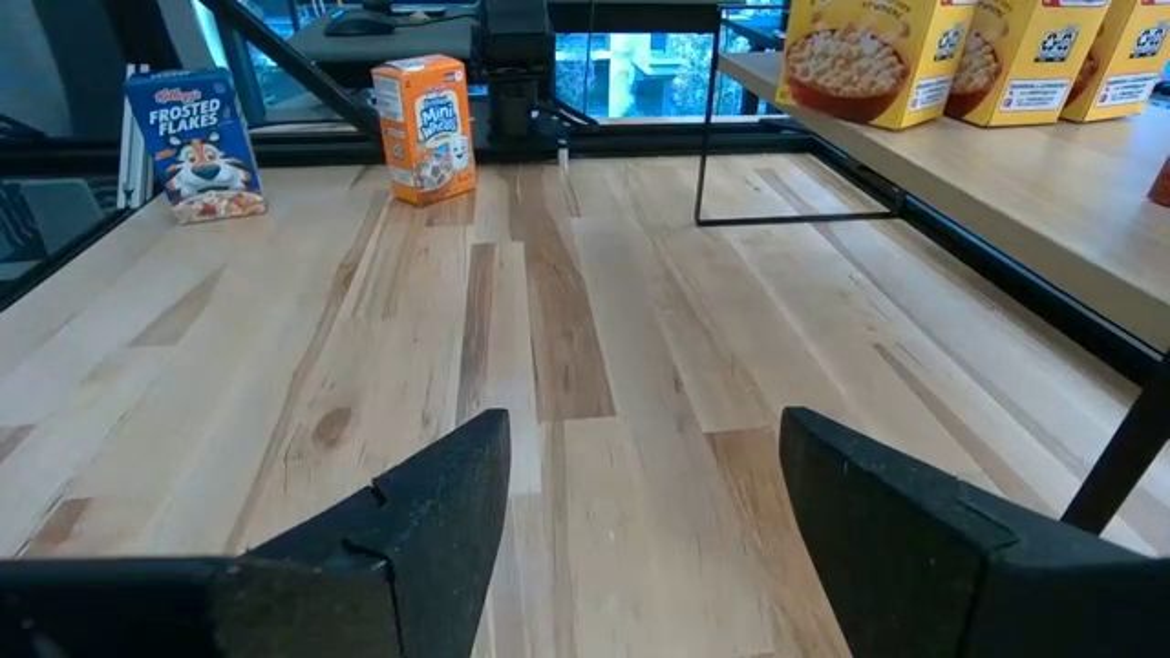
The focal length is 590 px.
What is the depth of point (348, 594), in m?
0.05
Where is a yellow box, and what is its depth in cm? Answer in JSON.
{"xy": [1030, 39], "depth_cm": 26.4}
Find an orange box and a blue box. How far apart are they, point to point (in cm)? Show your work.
Orange box: pixel (421, 83), depth ≈ 52.5 cm
Blue box: pixel (185, 103), depth ≈ 48.9 cm
Gap in the image plane ≈ 19.0 cm
Depth gap = 52.5 - 48.9 = 3.6 cm
Distance = sqrt(gap in the image plane^2 + depth gap^2) = sqrt(19.0^2 + 3.6^2) = 19.3 cm
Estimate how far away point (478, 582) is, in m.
0.09
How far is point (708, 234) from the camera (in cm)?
53.2
